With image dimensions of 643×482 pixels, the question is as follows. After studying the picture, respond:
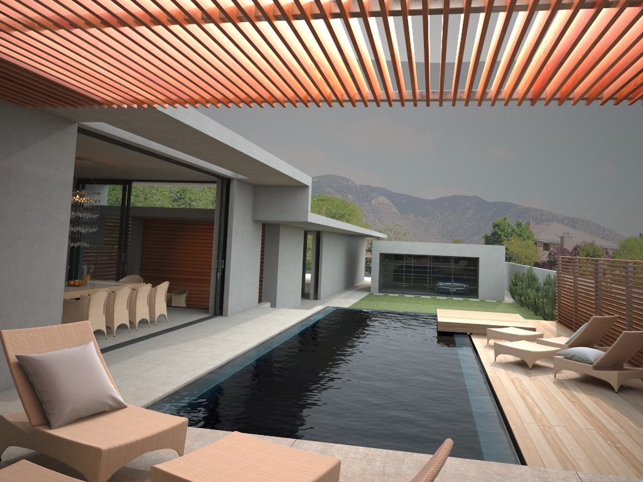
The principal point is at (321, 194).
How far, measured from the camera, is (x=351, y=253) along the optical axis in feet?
107

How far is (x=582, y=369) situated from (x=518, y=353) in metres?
1.12

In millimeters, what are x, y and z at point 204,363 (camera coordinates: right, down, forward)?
(-1693, 2448, 8021)

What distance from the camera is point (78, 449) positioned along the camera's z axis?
3220mm

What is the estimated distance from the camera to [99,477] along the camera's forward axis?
313 cm

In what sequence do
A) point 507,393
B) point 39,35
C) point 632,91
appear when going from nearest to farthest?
1. point 39,35
2. point 632,91
3. point 507,393

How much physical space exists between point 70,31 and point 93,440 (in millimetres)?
2520

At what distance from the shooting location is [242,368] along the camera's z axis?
7882 millimetres

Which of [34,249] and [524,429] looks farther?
[34,249]

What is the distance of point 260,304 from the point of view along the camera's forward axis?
1588 centimetres

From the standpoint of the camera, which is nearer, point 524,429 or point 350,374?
point 524,429

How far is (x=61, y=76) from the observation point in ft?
15.2

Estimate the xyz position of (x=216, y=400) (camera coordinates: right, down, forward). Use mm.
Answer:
(-1184, 2316, 6246)

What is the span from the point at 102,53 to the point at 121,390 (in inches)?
164

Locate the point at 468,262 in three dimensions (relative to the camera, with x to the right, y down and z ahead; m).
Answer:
(7.62, 3.53, 28.72)

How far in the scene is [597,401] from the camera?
22.5 feet

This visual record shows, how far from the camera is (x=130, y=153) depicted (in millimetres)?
9995

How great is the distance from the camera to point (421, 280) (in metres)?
29.1

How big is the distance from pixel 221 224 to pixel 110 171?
2848 mm

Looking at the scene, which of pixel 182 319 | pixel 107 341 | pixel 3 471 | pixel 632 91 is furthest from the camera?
pixel 182 319

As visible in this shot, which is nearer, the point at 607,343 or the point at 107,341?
the point at 107,341

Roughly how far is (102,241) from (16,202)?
28.7 ft

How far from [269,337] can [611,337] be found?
20.9 ft
